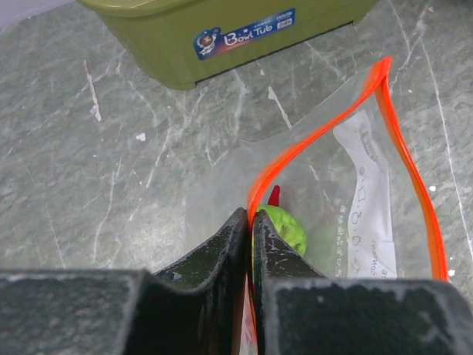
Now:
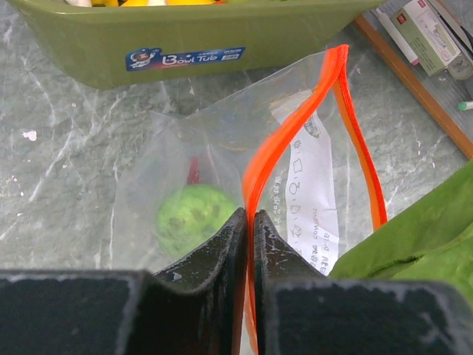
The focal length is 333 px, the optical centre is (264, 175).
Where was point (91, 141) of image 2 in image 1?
[185, 132]
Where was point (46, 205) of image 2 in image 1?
[158, 189]
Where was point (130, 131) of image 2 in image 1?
[215, 117]
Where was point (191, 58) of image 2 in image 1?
[248, 32]
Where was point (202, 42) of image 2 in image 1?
[253, 11]
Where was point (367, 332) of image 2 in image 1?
on the gripper
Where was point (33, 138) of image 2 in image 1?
[143, 138]
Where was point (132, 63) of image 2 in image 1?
[201, 50]
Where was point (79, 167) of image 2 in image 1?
[179, 155]
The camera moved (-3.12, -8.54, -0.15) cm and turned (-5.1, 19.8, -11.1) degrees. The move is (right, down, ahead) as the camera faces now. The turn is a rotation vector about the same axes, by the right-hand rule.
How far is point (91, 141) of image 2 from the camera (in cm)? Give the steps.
Same point in image 1: (185, 132)
Lens distortion: small
Without the rotation = (185, 132) rotated by (5.1, -19.8, 11.1) degrees = (60, 62)
Shift in y = 62 - 141 = -79 px
Pixels from centre = 62 - 175 = -113 px
Depth = (focal length * move down - pixels from centre * move ahead) / shift = (333 * (-8.54) - (-113) * (-0.15)) / (-79) = (-2843.82 - 16.95) / (-79) = -2860.77 / (-79) = 36.2 cm
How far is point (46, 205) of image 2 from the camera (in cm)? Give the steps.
Same point in image 1: (158, 189)
Lens distortion: small
Without the rotation = (158, 189) rotated by (5.1, -19.8, 11.1) degrees = (11, 121)
Shift in y = 121 - 205 = -84 px
Pixels from centre = 121 - 175 = -54 px
Depth = (focal length * move down - pixels from centre * move ahead) / shift = (333 * (-8.54) - (-54) * (-0.15)) / (-84) = (-2843.82 - 8.1) / (-84) = -2851.92 / (-84) = 34.0 cm
